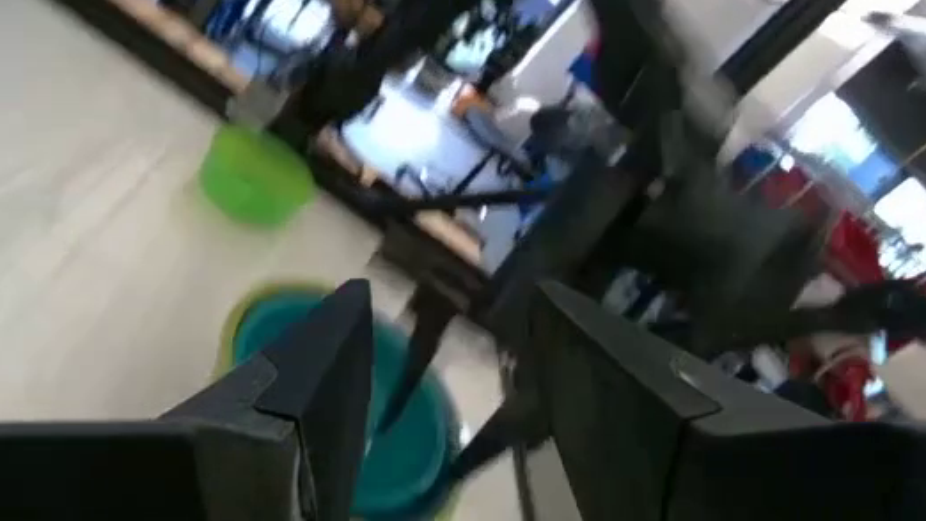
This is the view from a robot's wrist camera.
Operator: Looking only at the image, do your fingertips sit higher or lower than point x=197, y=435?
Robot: Higher.
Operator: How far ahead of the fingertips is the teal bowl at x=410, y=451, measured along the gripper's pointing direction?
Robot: Roughly 182 millimetres.
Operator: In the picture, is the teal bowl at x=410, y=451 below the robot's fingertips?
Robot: Yes.
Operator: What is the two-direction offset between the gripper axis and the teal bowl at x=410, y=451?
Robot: Left: 3 millimetres, down: 205 millimetres.
